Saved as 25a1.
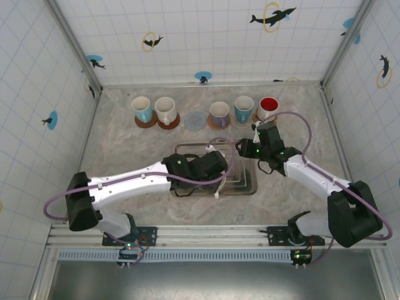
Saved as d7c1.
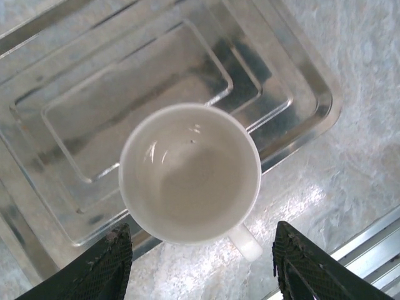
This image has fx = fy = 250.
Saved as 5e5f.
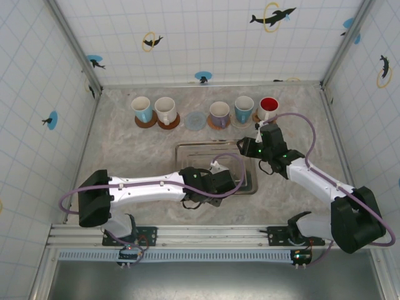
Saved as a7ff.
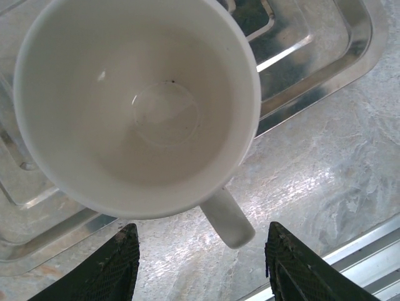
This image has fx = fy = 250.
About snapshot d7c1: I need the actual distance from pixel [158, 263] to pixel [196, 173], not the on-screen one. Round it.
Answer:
9cm
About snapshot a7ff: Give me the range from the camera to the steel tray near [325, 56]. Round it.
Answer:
18cm
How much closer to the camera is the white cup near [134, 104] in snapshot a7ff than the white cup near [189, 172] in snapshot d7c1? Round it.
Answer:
7cm
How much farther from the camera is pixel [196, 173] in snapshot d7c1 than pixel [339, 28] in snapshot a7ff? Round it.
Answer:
6cm
